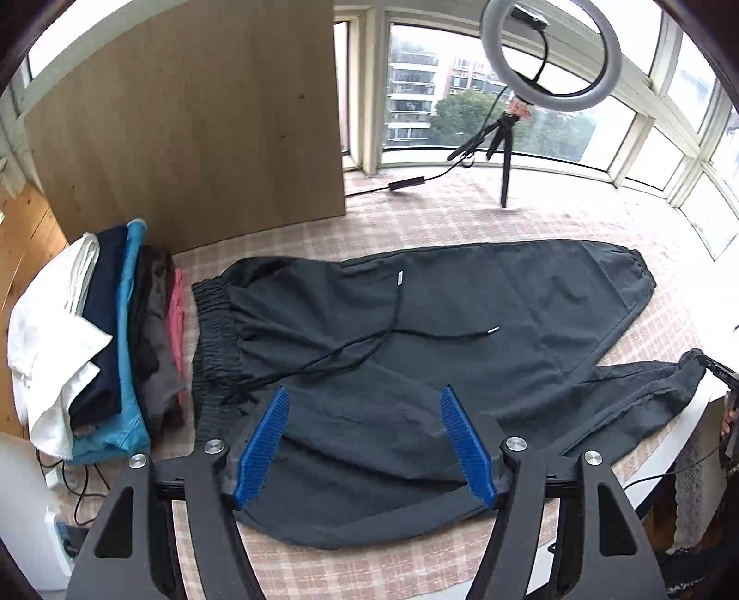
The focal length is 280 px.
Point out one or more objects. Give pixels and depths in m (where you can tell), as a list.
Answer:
- wooden board (194, 120): 0.290 m
- black drawstring (370, 351): 0.333 m
- small black tripod (506, 163): 0.473 m
- ring light (550, 51)

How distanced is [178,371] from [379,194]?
471 millimetres

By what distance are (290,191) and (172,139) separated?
0.745 ft

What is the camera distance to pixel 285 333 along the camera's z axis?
1.068 feet

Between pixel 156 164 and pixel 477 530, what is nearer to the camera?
pixel 477 530

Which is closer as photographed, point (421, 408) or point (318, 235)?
point (421, 408)

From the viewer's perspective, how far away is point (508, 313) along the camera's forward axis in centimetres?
37.0

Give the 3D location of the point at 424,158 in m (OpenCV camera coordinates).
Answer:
(0.138, -0.354, 0.589)

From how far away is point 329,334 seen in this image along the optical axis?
1.110 ft

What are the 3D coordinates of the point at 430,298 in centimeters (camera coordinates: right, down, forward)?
(8.7, -1.3, 37.5)

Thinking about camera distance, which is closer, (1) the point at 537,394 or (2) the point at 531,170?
(1) the point at 537,394

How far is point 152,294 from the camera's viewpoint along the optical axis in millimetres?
302

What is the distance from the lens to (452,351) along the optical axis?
1.112ft

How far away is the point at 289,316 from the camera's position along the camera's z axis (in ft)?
1.12

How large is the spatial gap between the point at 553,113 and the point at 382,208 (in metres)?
0.59

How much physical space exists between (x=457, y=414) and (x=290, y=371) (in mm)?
250

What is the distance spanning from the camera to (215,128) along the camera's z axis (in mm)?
314

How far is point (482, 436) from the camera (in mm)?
74
